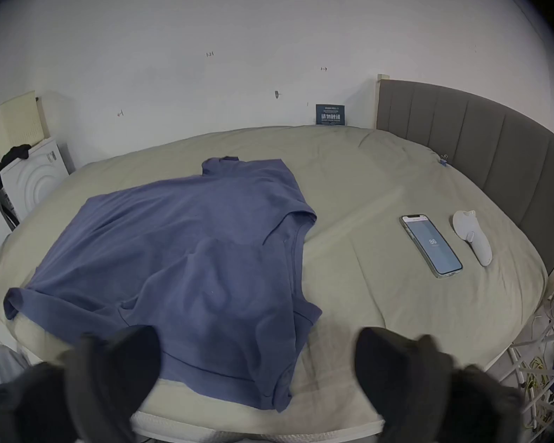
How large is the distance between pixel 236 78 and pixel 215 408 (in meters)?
1.241

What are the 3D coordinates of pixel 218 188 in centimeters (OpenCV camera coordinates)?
(-12.6, -7.3, 41.8)

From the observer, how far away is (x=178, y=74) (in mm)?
830

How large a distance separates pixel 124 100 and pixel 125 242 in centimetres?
117.2

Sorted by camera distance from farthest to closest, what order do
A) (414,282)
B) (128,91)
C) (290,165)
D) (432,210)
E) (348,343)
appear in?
(128,91), (290,165), (432,210), (414,282), (348,343)

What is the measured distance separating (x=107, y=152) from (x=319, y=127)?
1394 mm

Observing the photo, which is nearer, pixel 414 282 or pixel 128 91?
pixel 414 282

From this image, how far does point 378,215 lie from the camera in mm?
348

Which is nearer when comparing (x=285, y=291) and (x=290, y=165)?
(x=285, y=291)

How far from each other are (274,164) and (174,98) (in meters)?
0.907

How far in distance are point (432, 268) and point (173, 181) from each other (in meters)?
0.574

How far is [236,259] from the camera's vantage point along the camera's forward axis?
0.255m

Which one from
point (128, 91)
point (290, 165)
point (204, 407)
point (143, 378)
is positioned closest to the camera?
point (143, 378)

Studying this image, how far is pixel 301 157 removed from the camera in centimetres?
56.3

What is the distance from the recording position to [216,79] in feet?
2.906

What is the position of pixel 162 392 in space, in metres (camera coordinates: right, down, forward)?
(-0.116, 0.177, 0.130)

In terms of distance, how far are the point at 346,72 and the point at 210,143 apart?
2.863ft

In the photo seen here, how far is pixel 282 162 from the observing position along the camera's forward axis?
0.504m

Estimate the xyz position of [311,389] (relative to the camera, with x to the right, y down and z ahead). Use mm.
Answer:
(37, 158, 143)

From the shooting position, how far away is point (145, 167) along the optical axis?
24.54 inches

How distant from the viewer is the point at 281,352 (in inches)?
6.14

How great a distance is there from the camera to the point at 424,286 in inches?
8.75

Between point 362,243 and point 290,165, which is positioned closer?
point 362,243
